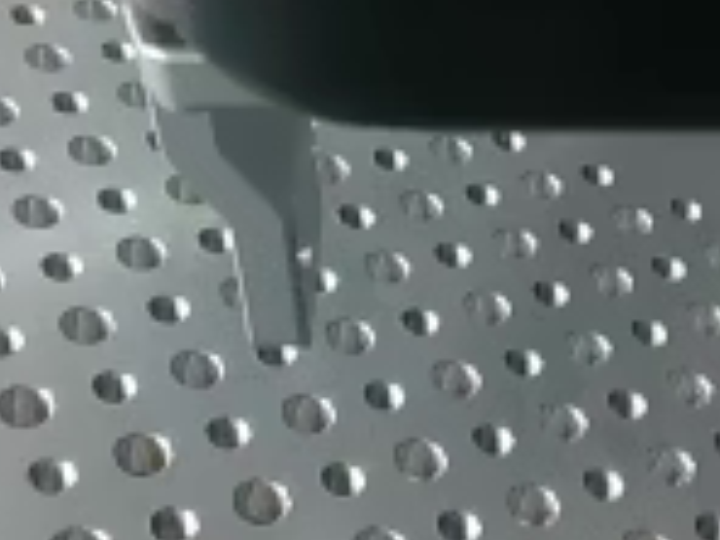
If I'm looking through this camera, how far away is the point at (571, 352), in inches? I'd estimate 10.5 inches.
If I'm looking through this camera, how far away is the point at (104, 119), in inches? I'd estimate 11.3 inches.
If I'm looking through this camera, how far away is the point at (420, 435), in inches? I'd estimate 9.7 inches.
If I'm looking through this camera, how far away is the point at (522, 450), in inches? I'd estimate 9.8 inches.
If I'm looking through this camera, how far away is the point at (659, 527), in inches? I'd estimate 9.5 inches.
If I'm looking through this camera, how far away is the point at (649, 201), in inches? I'd estimate 11.9 inches.
